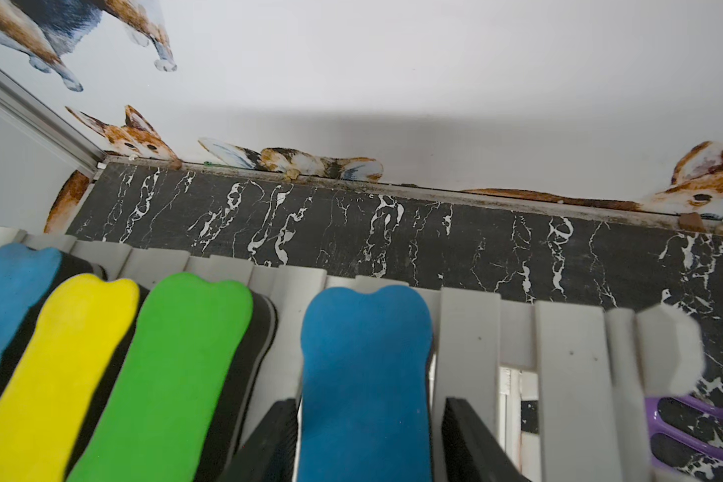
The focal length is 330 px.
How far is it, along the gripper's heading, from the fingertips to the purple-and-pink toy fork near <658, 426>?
Approx. 13.7 cm
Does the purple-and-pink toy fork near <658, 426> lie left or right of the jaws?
Right
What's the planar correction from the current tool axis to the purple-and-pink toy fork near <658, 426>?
Right by 26.3 cm, down by 20.1 cm
